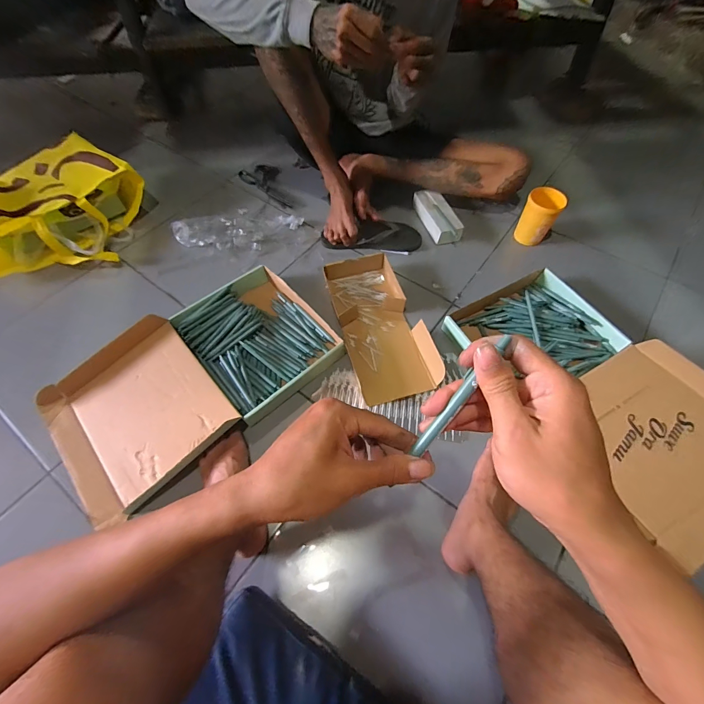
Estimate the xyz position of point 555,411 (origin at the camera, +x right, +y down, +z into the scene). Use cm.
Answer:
(12.3, 3.6, 21.0)

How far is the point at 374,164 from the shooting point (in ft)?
3.27

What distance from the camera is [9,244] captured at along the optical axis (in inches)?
34.35

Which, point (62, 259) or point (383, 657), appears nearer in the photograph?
point (383, 657)

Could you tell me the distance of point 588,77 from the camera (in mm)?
1318

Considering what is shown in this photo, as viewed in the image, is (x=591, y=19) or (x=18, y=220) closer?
(x=18, y=220)

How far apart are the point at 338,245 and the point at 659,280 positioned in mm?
839

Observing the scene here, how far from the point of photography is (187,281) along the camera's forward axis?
0.92 meters

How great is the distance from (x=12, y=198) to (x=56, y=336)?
0.51 metres

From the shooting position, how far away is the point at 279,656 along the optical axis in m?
0.48

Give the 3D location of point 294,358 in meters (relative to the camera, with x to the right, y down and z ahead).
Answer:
(-0.125, 0.014, 0.751)

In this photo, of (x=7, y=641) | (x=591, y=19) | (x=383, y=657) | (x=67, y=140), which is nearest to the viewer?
(x=7, y=641)

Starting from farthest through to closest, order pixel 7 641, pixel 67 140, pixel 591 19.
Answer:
pixel 591 19, pixel 67 140, pixel 7 641

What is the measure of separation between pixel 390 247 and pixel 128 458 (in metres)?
0.76

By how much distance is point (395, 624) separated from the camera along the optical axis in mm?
544

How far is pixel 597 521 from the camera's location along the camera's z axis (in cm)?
19.4

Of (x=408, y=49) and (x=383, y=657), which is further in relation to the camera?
(x=408, y=49)

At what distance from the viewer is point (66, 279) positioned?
0.88 meters

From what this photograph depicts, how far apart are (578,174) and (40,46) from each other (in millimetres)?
1840

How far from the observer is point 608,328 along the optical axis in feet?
2.50

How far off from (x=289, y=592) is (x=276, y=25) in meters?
0.98

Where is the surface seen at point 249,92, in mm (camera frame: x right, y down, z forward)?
(-473, -1191, 1592)

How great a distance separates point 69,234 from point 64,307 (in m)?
0.21
